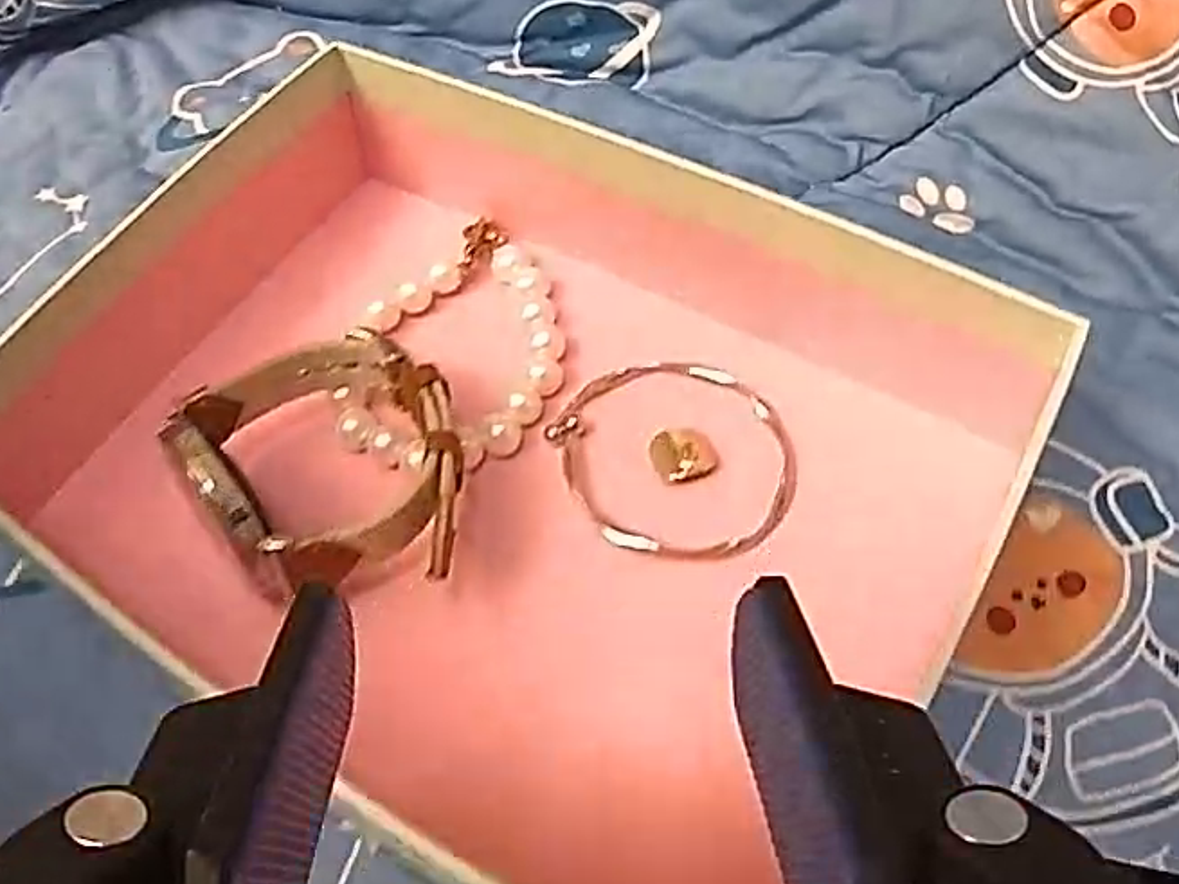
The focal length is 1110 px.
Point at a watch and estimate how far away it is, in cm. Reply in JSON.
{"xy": [355, 364], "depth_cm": 25.2}
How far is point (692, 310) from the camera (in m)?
0.275
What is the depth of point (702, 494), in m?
0.243
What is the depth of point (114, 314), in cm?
25.1
